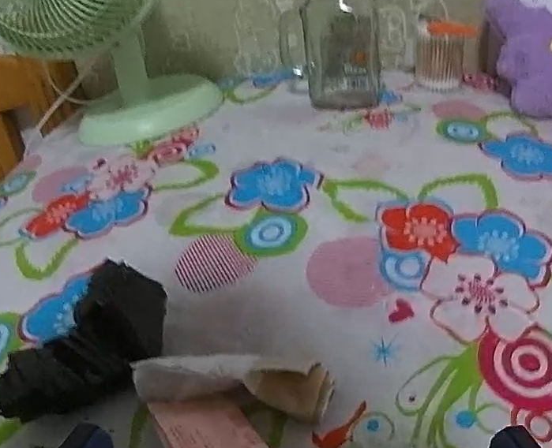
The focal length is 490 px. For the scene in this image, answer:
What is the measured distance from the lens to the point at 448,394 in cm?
20.1

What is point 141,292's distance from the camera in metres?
0.233

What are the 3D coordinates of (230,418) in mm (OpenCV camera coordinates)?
(-20, 82, 195)

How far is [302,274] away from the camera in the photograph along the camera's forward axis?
0.930ft

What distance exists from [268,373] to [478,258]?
5.98 inches

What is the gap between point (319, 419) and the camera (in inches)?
7.83

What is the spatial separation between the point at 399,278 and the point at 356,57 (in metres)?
0.263

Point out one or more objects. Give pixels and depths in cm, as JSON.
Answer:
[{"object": "floral-clothed table", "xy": [321, 229], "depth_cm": 31.8}]

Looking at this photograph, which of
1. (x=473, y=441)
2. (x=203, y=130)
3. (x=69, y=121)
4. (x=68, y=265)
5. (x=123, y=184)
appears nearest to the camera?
(x=473, y=441)

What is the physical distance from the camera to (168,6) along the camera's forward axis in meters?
0.580

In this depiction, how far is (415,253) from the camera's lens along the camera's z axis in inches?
11.19

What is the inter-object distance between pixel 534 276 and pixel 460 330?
0.219ft

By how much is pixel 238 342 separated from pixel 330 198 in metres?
0.141

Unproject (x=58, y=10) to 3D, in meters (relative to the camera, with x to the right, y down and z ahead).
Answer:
(-0.193, -0.196, 0.374)

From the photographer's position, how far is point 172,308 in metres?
0.273

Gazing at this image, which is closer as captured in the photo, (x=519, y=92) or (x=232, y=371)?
(x=232, y=371)

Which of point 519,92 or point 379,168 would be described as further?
point 519,92

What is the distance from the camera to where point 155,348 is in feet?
0.744
